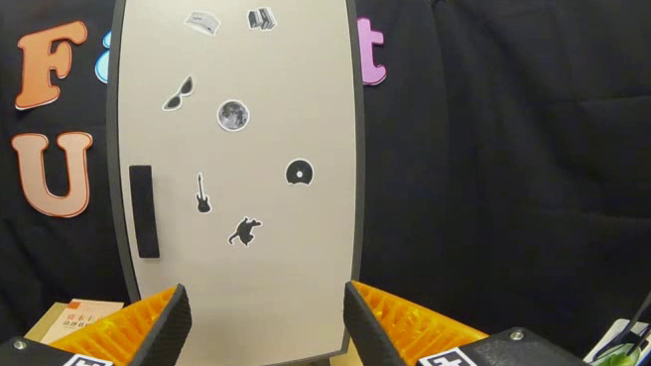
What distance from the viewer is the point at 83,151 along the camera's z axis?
0.752 meters

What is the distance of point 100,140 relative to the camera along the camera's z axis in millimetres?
763

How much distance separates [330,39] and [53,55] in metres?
0.891

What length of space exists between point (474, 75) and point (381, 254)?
0.801 metres

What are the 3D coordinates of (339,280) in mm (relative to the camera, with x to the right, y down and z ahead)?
(29, 184, 518)

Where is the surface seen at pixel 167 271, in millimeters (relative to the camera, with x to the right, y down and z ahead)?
(-214, 148, 402)

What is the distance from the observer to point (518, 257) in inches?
34.15

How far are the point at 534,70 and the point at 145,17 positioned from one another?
949mm

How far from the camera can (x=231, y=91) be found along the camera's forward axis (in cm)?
40.2

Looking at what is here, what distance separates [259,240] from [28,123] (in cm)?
88.6

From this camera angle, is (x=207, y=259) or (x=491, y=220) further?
(x=491, y=220)

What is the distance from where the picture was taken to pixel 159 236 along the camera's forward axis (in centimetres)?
39.0

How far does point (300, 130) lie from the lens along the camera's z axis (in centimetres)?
44.7

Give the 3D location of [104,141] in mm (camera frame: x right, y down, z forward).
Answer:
(-626, -128, 768)

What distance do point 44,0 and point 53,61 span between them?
0.302 m

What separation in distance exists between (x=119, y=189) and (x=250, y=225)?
188mm

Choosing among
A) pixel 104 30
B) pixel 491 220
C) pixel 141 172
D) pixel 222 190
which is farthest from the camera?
pixel 491 220

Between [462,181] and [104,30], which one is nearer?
[104,30]

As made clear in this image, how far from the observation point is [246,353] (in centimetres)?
48.7

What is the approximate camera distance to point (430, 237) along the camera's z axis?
1215 mm

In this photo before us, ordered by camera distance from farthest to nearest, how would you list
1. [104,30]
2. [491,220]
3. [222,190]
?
[491,220] → [104,30] → [222,190]

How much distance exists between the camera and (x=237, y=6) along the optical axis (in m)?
0.381
